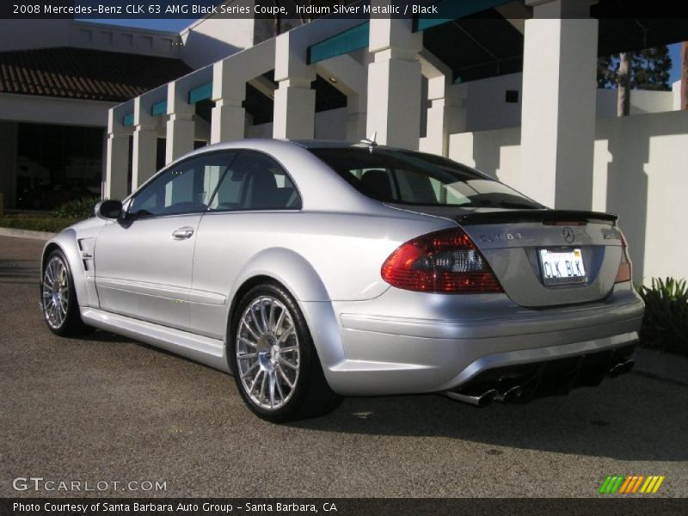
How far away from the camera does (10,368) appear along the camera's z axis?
17.4ft

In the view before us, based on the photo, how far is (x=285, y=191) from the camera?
14.7ft

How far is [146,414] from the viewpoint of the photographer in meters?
4.32

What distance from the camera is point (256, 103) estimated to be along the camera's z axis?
888 inches

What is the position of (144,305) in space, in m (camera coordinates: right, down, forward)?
(-1.34, 0.32, 5.27)

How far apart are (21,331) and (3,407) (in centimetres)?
245

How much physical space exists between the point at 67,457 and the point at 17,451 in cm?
27

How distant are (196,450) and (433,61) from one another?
36.4 ft

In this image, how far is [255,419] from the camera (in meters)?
4.30

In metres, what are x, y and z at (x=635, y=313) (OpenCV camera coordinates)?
(1.55, 0.29, 4.16)

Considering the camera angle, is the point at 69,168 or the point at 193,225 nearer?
the point at 193,225

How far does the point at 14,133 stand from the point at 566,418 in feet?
115

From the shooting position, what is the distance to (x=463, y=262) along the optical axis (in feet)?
11.6

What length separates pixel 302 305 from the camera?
389cm

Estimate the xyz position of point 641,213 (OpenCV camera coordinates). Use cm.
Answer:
(312, -46, 824)

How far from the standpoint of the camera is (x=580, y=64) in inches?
297

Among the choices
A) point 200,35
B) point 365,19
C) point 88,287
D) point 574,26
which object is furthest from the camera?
point 200,35

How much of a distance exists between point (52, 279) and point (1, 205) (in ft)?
66.4

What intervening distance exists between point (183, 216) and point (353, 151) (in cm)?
119

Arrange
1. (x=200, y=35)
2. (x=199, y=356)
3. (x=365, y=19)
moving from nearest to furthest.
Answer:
(x=199, y=356) < (x=365, y=19) < (x=200, y=35)

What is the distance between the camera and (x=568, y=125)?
751cm

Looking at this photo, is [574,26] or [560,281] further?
[574,26]

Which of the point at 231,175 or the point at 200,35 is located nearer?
the point at 231,175
